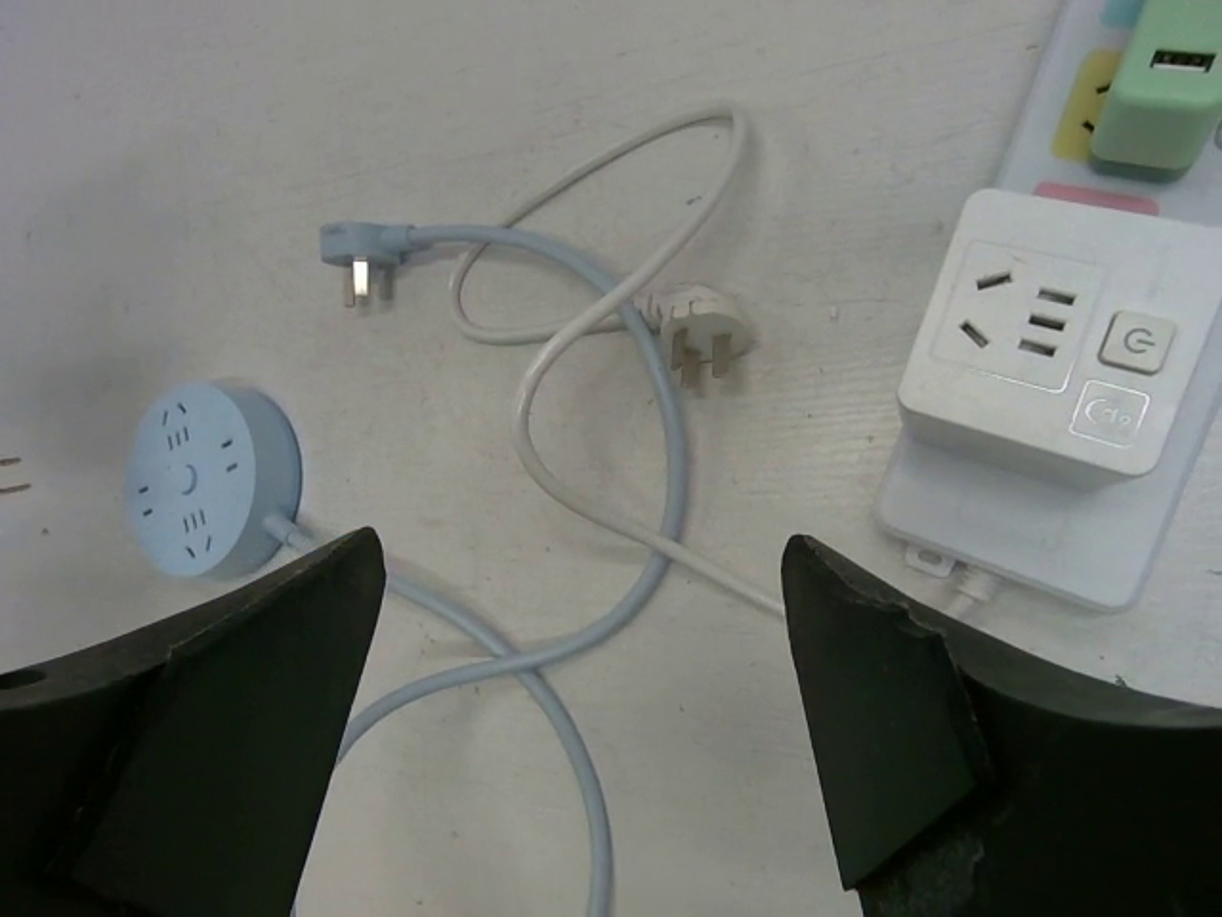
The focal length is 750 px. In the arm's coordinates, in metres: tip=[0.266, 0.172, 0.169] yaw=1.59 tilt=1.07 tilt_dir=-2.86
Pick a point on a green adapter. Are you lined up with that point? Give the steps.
Green adapter: at (1159, 115)
Going straight down, the gripper lands at: (766, 557)
Offset right in the image ≈ 0.119 m
Offset up in the image ≈ 0.111 m
Image right, in the arm's axes = (cos(yaw), sin(yaw)) = (cos(1.59), sin(1.59)) = (-0.019, 1.000)
Image up, in the arm's axes = (-sin(yaw), cos(yaw)) = (-1.000, -0.019)
Move = offset right * image right + offset up * image up = 0.119 * (-0.019, 1.000) + 0.111 * (-1.000, -0.019) = (-0.113, 0.117) m
Goal = tip + move = (0.266, 0.172) + (-0.113, 0.117) = (0.153, 0.289) m
Length of the move = sqrt((-0.113)^2 + 0.117^2) = 0.163 m
Lined up (within 0.02 m)? 0.163 >= 0.02, so no
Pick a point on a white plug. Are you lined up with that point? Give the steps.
White plug: at (1062, 377)
Going straight down, the gripper lands at: (766, 557)
Offset right in the image ≈ 0.093 m
Offset up in the image ≈ 0.041 m
Image right, in the arm's axes = (cos(yaw), sin(yaw)) = (cos(1.59), sin(1.59)) = (-0.019, 1.000)
Image up, in the arm's axes = (-sin(yaw), cos(yaw)) = (-1.000, -0.019)
Move = offset right * image right + offset up * image up = 0.093 * (-0.019, 1.000) + 0.041 * (-1.000, -0.019) = (-0.043, 0.092) m
Goal = tip + move = (0.266, 0.172) + (-0.043, 0.092) = (0.223, 0.264) m
Length of the move = sqrt((-0.043)^2 + 0.092^2) = 0.102 m
Lined up (within 0.02 m)? 0.102 >= 0.02, so no
